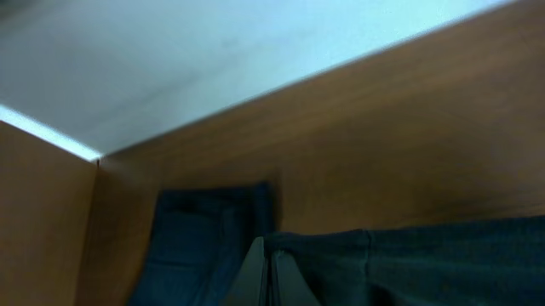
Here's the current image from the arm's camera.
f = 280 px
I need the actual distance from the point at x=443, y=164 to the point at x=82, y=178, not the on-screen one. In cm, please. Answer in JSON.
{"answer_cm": 83.5}
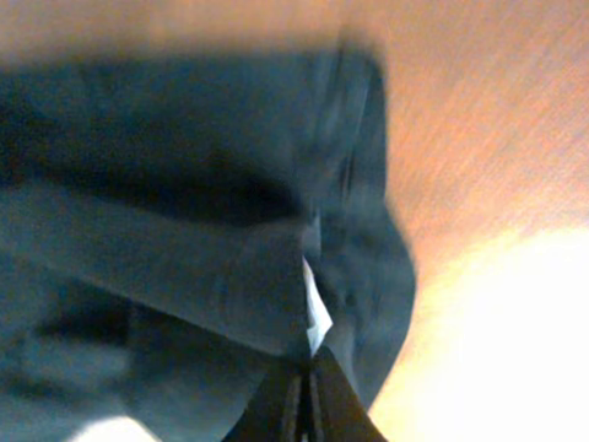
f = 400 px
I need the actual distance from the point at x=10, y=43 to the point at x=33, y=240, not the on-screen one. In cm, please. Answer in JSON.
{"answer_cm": 14.5}
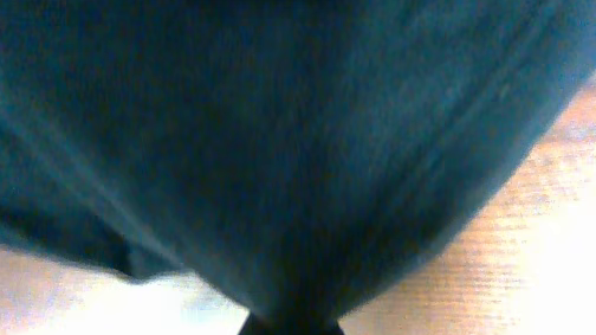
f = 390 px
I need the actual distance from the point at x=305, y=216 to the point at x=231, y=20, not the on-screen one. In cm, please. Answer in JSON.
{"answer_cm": 6.1}
